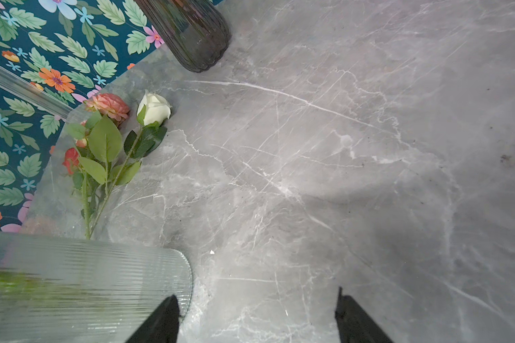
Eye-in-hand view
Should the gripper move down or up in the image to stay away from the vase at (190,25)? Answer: down
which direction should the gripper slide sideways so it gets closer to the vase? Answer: left
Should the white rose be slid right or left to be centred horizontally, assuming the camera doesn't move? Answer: right
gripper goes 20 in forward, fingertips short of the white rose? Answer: nope
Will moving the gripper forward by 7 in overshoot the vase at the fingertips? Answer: nope
